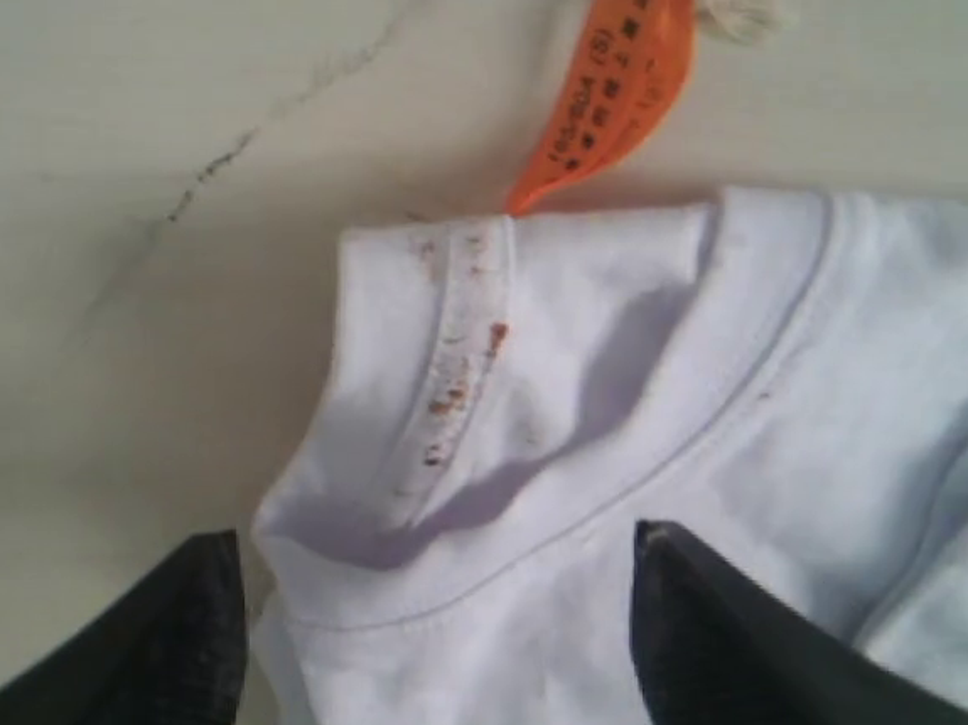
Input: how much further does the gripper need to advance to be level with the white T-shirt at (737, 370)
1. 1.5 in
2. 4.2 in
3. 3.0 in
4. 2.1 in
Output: 4
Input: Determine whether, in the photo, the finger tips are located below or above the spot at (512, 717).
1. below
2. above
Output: 2
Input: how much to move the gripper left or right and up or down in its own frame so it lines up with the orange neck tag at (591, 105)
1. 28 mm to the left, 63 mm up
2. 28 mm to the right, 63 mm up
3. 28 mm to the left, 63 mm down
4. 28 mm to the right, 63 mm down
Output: 2
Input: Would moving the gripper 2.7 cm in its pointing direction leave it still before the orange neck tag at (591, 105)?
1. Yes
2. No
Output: 1
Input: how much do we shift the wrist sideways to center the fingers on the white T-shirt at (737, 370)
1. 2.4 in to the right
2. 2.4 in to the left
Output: 1
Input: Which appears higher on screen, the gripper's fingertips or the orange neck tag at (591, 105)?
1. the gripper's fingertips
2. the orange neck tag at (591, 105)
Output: 2
